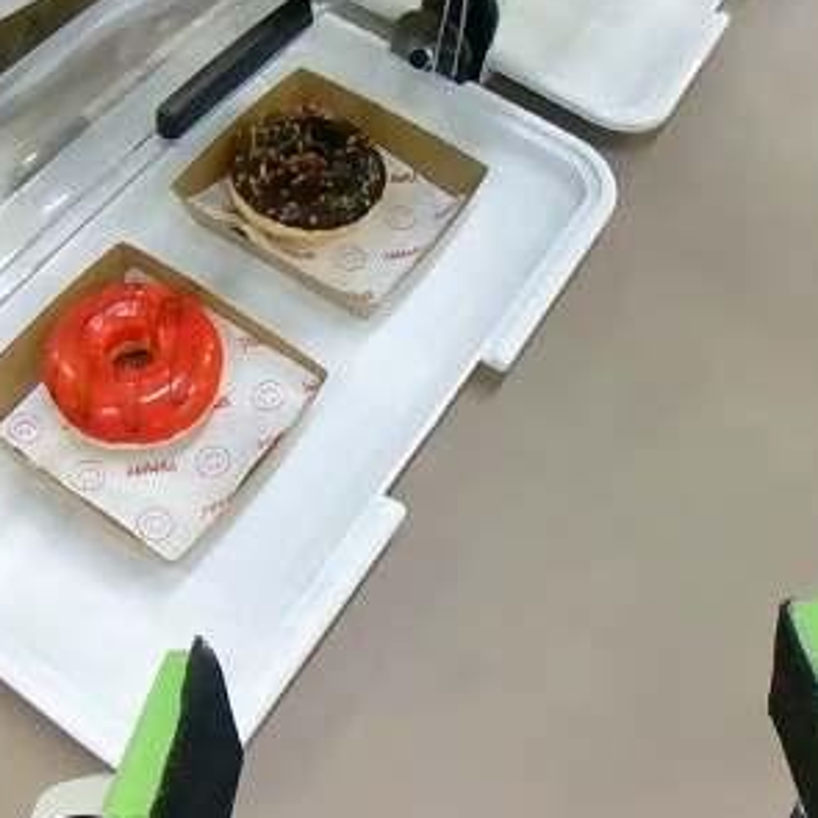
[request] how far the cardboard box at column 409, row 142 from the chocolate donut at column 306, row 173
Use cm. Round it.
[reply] About 7 centimetres
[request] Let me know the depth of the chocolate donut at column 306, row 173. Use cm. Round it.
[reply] About 58 centimetres
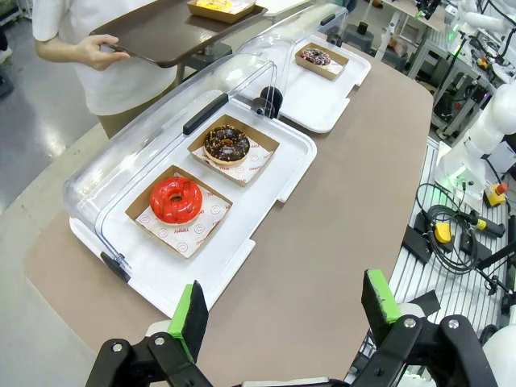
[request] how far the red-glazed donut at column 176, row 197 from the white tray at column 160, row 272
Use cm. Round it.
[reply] About 13 centimetres
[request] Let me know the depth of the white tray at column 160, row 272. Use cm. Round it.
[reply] About 45 centimetres
